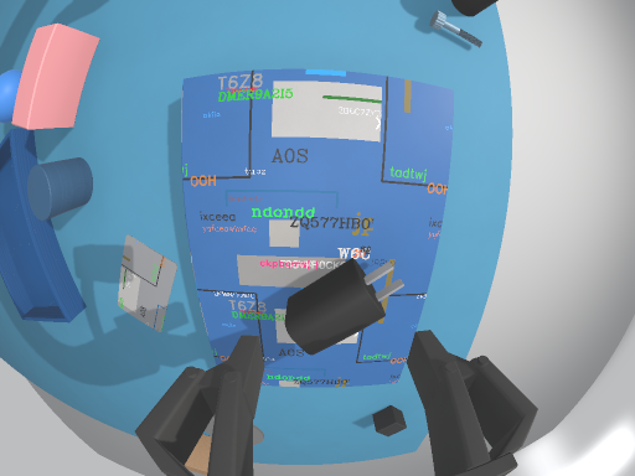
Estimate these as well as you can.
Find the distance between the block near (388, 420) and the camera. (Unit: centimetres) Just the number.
22.7
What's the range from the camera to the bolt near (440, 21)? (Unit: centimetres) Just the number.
10.9
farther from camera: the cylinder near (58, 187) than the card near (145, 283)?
nope
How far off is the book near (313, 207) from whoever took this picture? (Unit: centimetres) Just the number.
13.9
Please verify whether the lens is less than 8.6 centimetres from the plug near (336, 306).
nope
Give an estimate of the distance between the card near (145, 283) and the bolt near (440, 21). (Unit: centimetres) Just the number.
30.0
